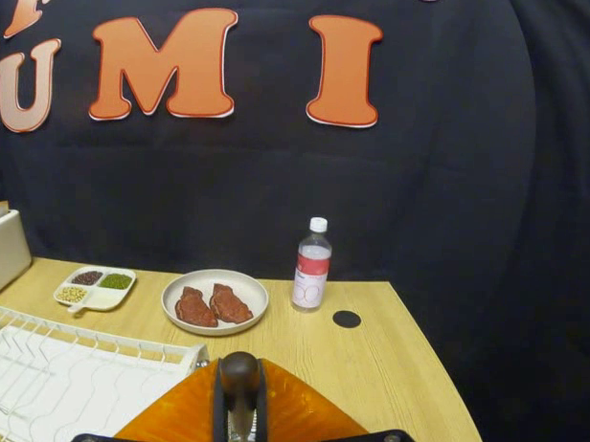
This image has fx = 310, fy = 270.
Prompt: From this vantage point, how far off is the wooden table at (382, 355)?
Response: It's about 44.5 centimeters away.

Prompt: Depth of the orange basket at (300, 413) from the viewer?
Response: Depth: 9.0 centimeters.

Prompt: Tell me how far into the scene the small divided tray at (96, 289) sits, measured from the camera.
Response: I'd estimate 50.2 centimeters.

